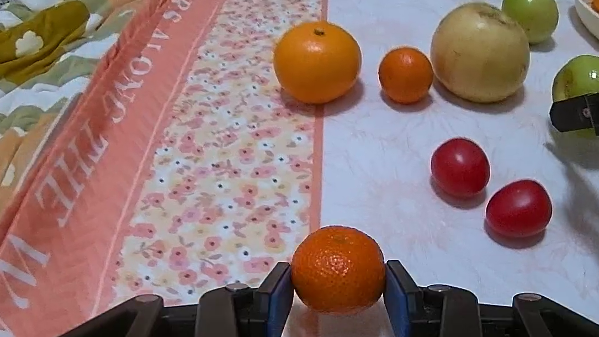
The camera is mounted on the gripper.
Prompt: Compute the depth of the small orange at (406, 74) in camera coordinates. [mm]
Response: 256

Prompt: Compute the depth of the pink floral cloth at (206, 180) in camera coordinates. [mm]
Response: 233

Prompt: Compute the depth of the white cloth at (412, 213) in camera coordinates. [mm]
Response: 216

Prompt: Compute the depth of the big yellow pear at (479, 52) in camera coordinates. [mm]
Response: 243

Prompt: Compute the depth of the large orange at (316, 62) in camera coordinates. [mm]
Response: 249

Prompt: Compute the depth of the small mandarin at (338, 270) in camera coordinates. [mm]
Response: 133

